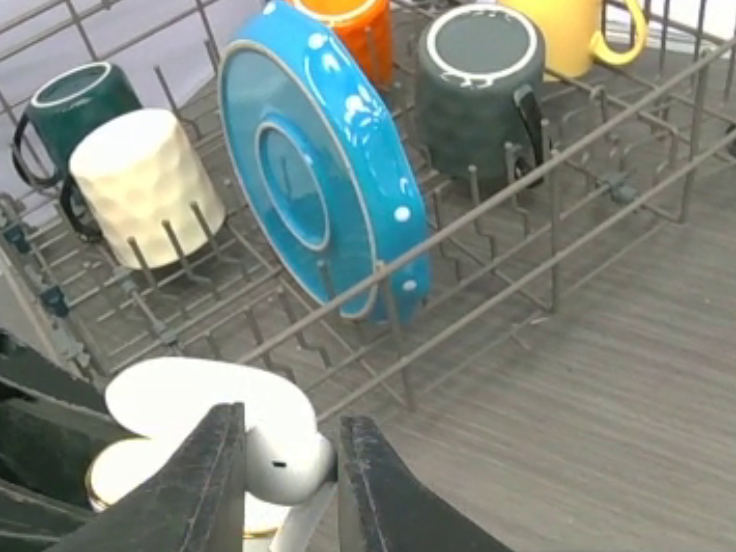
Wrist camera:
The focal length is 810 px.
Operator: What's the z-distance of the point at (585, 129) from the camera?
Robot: The distance from the camera to the point at (585, 129) is 657 mm.
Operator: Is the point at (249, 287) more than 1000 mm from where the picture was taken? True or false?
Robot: False.
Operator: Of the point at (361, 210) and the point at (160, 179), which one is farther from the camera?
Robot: Of the two, the point at (160, 179) and the point at (361, 210), the farther is the point at (160, 179).
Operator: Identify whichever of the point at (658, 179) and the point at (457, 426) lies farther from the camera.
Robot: Of the point at (658, 179) and the point at (457, 426), the one with the larger depth is the point at (658, 179).
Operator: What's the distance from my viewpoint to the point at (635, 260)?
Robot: From where the picture was taken, the point at (635, 260) is about 573 mm away.
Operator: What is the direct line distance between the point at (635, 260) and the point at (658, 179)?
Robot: Measured point to point, the point at (635, 260) and the point at (658, 179) are 60 mm apart.
